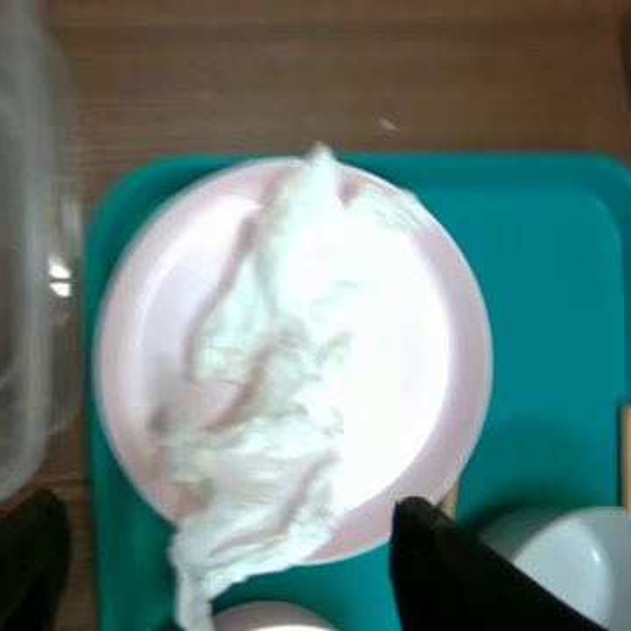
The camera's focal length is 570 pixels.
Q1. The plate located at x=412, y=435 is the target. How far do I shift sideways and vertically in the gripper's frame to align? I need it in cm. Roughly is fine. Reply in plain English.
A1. It's 9 cm to the right and 11 cm down.

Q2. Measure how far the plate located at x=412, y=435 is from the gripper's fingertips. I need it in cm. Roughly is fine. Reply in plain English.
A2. Looks like 21 cm.

